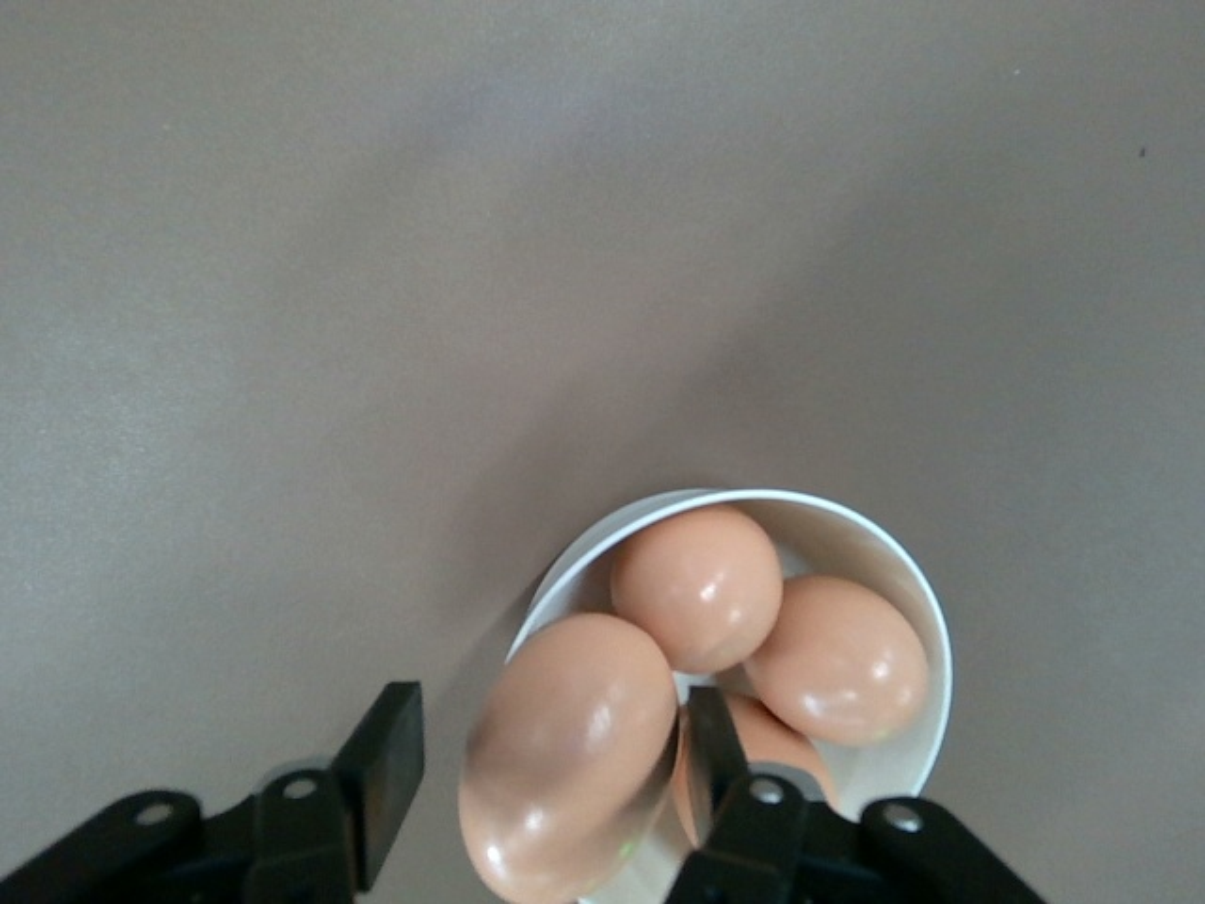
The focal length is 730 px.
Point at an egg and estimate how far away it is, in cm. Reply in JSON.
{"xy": [697, 579], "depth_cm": 16.8}
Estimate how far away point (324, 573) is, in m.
0.196
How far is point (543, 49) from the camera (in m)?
0.180
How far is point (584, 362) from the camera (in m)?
0.198
